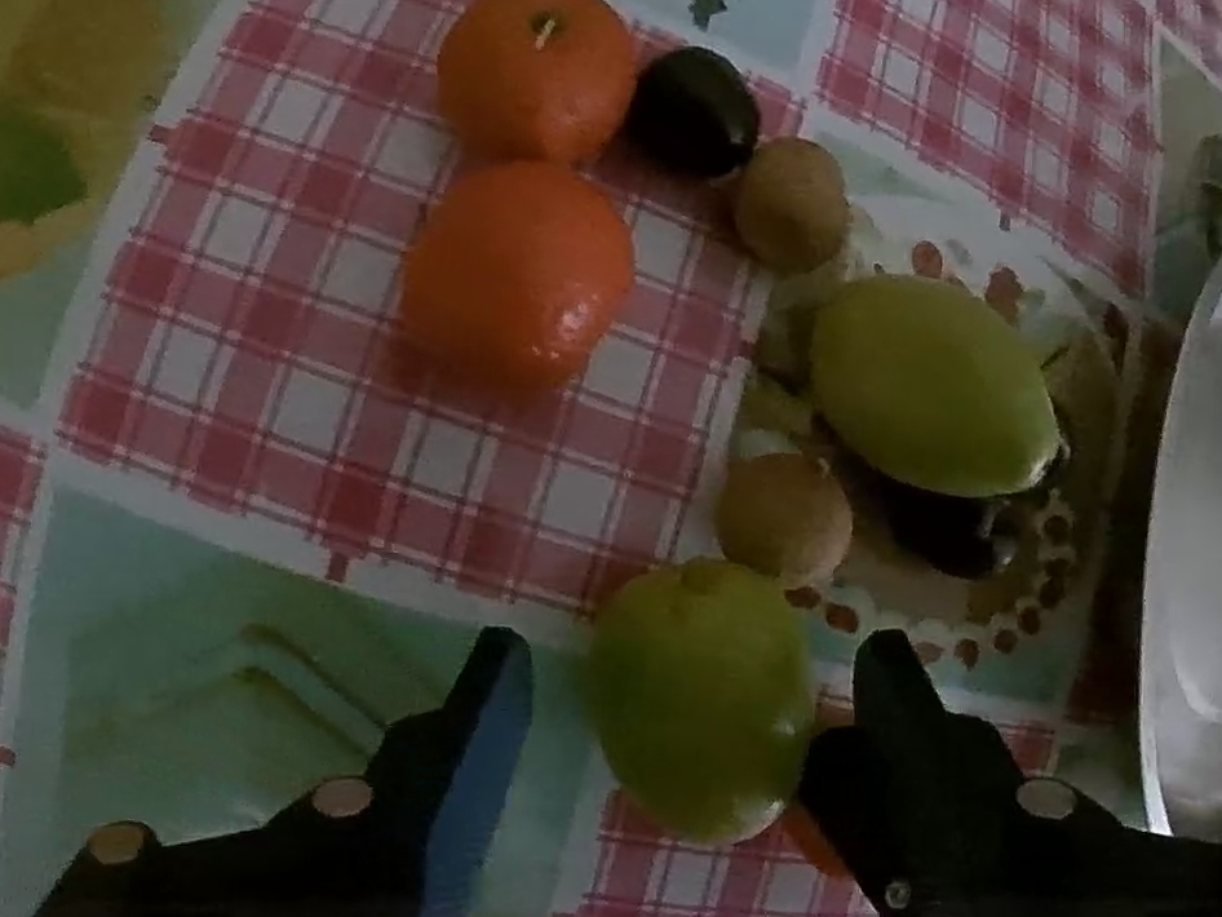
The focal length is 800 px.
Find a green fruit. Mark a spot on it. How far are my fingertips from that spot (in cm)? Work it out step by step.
Where the fingertips would meet: at (683, 642), depth ≈ 13.1 cm
Green fruit: at (919, 375), depth ≈ 13.6 cm
Forward = object depth - fingertip depth = 13.6 - 13.1 = 0.5 cm
Right of the fingertips ≈ 4.2 cm
Down from the fingertips ≈ -4.5 cm
Total distance = √(forward² + right² + down²) = √(0.5² + 4.2² + (-4.5)²) = 6.2 cm
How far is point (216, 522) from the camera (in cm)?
12.2
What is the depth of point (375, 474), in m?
0.134
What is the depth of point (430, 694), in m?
0.135
